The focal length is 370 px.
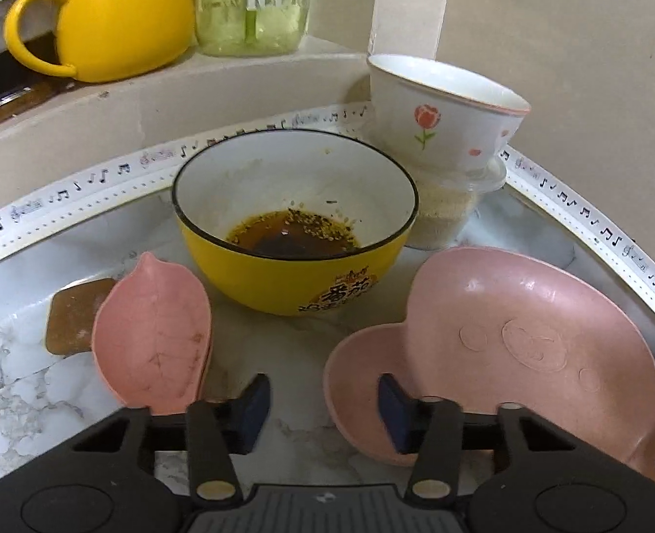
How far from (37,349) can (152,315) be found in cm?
8.9

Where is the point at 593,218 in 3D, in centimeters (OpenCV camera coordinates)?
(19.9, -4.0, 22.1)

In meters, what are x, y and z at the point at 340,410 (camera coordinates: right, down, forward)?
(0.005, 0.060, 0.145)

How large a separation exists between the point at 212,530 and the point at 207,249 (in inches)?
4.80

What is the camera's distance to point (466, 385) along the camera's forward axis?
0.189m

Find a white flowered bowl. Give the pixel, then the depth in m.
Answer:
(445, 110), 0.182 m

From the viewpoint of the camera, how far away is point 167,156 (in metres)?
0.212

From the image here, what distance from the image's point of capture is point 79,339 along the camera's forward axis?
171 mm

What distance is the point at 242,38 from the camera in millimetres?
209

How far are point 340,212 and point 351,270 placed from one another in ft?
0.333

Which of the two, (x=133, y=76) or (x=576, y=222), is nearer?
(x=133, y=76)

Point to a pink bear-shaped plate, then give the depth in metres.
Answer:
[514,344], 0.211 metres

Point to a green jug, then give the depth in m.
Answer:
(255, 6), 0.196 m

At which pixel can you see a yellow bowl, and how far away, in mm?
(293, 222), 248 mm

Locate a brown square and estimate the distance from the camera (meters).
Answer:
[70, 320], 0.177 meters

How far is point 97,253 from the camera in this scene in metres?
0.203

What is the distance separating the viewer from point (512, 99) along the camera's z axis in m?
0.218

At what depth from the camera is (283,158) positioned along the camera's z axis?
23.3 centimetres

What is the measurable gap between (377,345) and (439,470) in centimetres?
11.0

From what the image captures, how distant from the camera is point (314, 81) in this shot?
24.4cm

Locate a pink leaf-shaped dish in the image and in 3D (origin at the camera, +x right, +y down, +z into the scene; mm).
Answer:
(151, 330), at (-94, 33, 178)

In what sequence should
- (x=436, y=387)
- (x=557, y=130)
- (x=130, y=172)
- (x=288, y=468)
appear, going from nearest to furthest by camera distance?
(x=288, y=468), (x=436, y=387), (x=130, y=172), (x=557, y=130)

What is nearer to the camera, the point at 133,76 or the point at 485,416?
the point at 485,416
